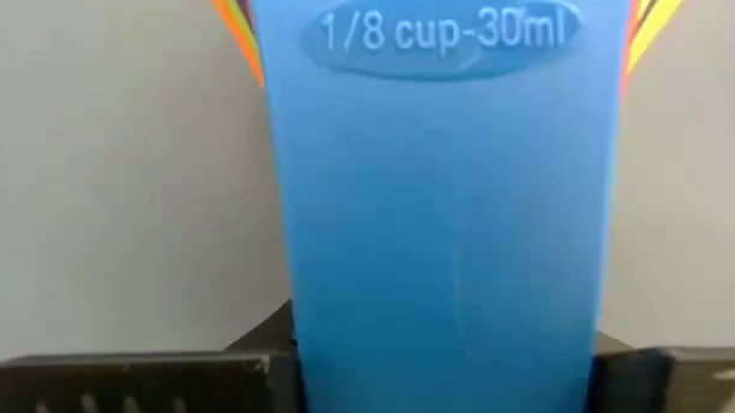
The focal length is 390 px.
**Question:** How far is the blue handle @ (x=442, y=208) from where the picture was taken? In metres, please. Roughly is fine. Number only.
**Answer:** 0.05

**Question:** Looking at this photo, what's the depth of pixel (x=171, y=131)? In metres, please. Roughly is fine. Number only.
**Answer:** 0.12

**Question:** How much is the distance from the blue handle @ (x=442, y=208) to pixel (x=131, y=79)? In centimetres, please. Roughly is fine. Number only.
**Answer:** 11

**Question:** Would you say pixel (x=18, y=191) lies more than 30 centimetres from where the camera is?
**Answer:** nope

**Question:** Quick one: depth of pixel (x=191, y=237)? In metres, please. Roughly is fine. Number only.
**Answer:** 0.12

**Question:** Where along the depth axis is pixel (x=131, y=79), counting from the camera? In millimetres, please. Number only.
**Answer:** 120

